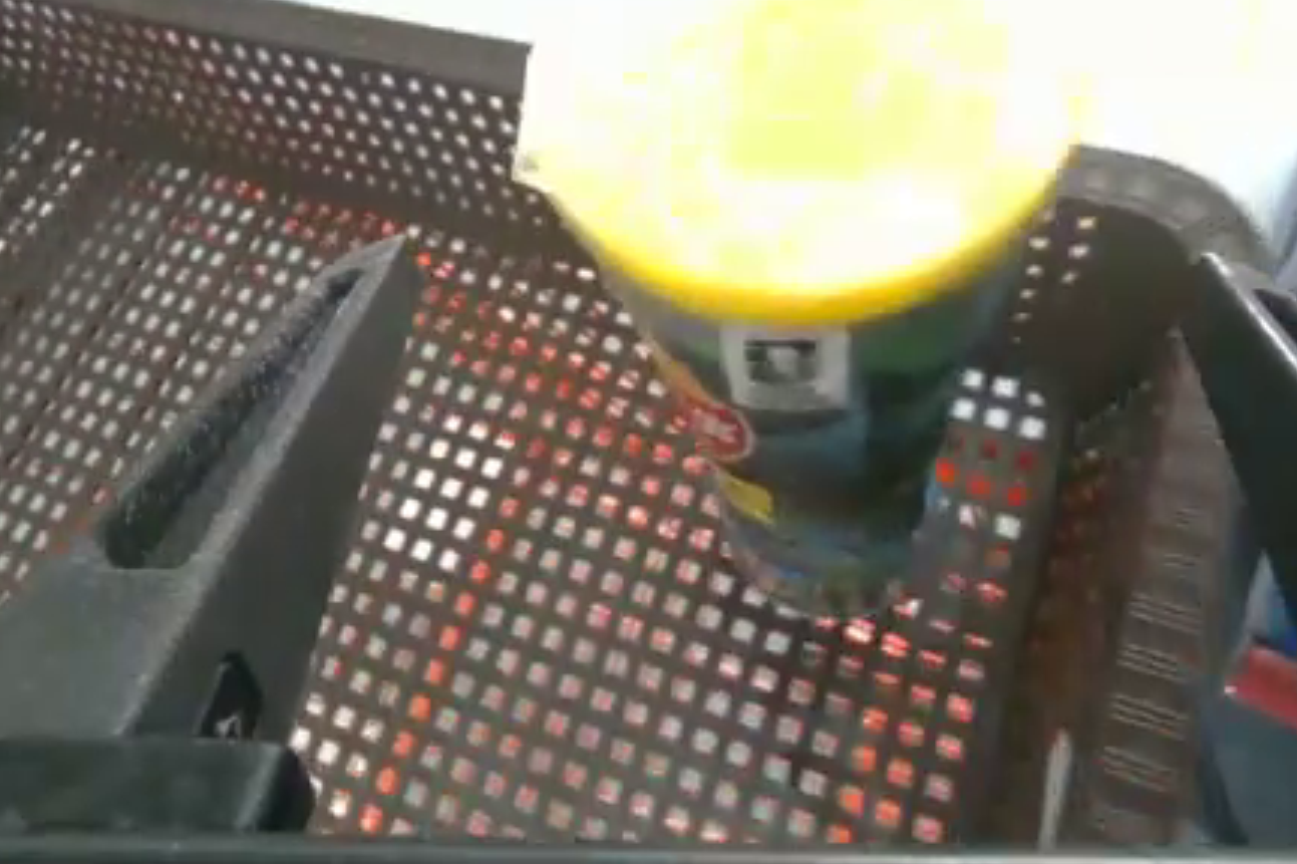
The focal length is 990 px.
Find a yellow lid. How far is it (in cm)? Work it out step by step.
Pixel: (795, 139)
Edge pixels: (587, 242), (1021, 32)
Apparent span = √((1021 − 587)² + (242 − 32)²) = 482 px
Physical span ≈ 5.5 cm
Distance from the camera = focal length × physical span / apparent span = 990 × 5.5 / 482 = 11.3 cm
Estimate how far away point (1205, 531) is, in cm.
21.8
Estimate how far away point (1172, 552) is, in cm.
21.7
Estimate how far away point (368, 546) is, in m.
0.334
